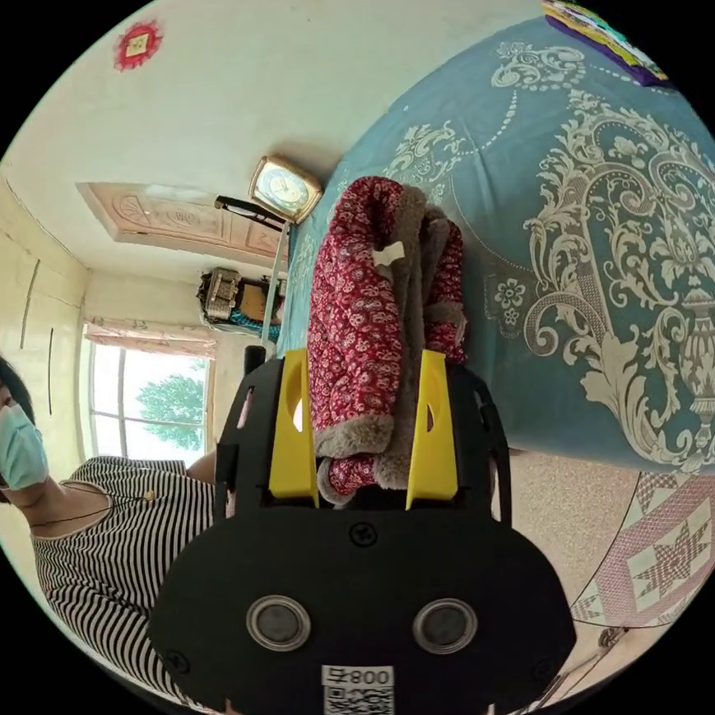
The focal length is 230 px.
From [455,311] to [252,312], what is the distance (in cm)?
231.5

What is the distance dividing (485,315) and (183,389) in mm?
3406

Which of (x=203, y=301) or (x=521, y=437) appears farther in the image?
(x=203, y=301)

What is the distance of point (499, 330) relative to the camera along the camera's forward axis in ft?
0.716

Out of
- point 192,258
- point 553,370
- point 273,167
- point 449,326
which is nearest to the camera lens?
point 553,370

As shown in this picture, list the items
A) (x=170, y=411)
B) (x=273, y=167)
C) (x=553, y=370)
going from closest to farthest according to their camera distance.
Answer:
(x=553, y=370)
(x=273, y=167)
(x=170, y=411)

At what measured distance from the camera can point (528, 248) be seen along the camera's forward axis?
19.2cm

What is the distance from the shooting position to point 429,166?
338 millimetres

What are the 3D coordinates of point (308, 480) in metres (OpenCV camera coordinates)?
(-0.015, 0.037, 0.062)

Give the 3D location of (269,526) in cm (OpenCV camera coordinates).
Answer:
(-2.2, 4.1, 4.5)

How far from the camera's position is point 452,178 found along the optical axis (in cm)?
29.0

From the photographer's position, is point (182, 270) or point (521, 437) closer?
point (521, 437)

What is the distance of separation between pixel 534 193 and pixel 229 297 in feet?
7.560

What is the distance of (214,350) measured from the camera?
2.556 m

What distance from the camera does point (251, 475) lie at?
0.204 ft

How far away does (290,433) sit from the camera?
2.94 inches

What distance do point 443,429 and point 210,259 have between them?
2.279 metres

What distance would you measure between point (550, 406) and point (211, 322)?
2517 millimetres

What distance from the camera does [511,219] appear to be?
20.9 cm

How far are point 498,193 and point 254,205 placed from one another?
4.269 feet

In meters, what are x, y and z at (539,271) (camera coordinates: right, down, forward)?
(0.186, -0.088, 0.183)

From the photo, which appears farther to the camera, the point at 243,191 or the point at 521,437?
the point at 243,191

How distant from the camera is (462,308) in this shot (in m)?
0.260
